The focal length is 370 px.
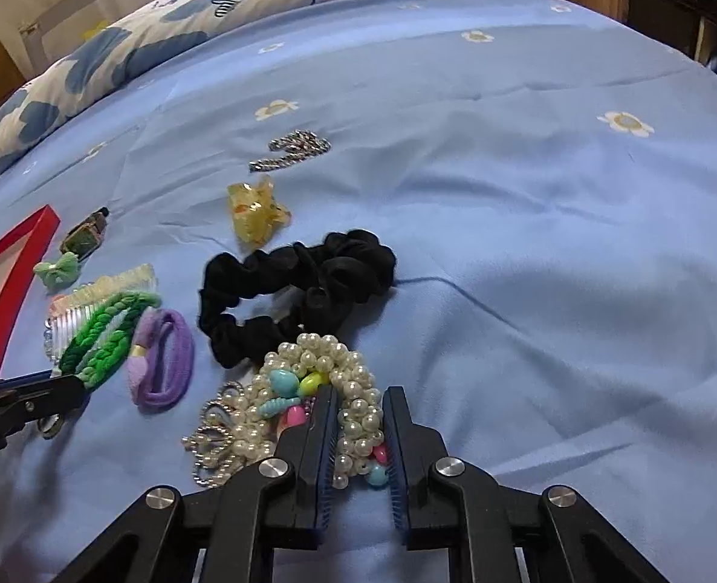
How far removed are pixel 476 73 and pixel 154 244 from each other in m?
0.34

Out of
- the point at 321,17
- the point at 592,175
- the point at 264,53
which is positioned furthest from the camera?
the point at 321,17

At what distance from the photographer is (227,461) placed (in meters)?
0.12

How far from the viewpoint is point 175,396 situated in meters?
0.15

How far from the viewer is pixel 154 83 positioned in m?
0.60

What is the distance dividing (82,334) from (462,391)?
0.662 ft

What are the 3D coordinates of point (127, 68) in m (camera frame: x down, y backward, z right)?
(-0.558, -0.668, -0.568)

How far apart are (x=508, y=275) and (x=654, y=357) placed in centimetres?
7.1

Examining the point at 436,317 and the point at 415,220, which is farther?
the point at 415,220

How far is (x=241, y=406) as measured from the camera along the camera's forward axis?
0.13 m

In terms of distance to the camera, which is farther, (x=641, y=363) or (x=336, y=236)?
(x=336, y=236)

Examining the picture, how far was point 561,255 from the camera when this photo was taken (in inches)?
5.53

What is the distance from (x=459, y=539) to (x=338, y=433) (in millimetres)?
61

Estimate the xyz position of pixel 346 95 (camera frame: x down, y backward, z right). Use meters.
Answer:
(-0.197, -0.337, -0.012)

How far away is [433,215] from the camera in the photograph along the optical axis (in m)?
0.20

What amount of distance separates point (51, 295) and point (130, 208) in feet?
0.35

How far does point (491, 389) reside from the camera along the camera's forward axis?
0.414 ft

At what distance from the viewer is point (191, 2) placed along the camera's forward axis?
64.9 centimetres

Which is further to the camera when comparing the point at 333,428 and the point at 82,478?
the point at 82,478

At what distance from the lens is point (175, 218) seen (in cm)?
25.5

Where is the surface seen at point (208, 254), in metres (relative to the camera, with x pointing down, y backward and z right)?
(-0.023, -0.216, -0.092)

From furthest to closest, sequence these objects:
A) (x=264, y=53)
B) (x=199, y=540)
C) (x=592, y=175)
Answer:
1. (x=264, y=53)
2. (x=592, y=175)
3. (x=199, y=540)

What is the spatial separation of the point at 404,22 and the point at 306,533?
0.69m
